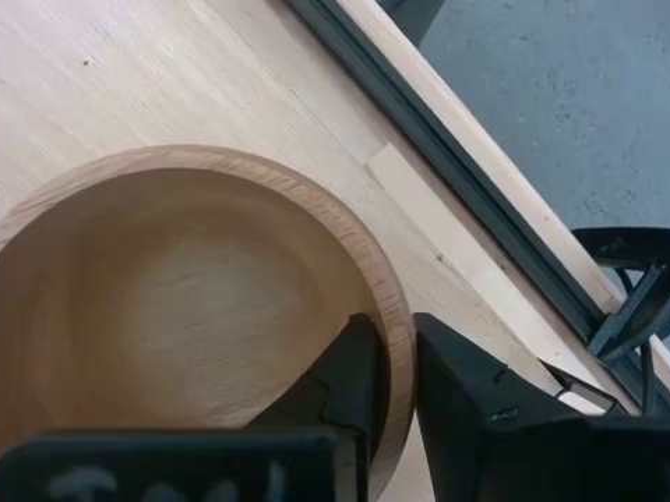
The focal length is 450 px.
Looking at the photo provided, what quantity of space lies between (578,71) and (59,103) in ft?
4.003

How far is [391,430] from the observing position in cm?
8.6

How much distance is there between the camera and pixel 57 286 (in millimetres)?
108

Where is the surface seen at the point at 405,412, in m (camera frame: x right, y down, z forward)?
(0.014, 0.031, 0.087)

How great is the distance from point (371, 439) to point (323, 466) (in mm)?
50

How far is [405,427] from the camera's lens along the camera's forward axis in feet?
0.287

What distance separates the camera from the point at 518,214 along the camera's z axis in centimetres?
26.9

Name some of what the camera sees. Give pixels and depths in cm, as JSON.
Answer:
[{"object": "shelf plank", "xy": [60, 96], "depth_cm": 14.3}]

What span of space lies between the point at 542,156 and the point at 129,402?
3.751 ft

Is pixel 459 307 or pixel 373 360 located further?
pixel 459 307

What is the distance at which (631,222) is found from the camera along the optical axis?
3.614 feet

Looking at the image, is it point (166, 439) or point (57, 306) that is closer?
point (166, 439)

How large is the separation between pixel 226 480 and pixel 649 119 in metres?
1.360

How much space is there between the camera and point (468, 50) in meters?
1.067

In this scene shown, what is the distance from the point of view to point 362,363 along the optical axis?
0.079 metres

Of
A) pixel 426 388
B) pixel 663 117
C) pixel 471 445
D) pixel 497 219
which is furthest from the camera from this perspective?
pixel 663 117

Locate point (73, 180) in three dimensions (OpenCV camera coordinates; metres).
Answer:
(-0.051, -0.014, 0.089)

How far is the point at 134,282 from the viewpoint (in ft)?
0.395
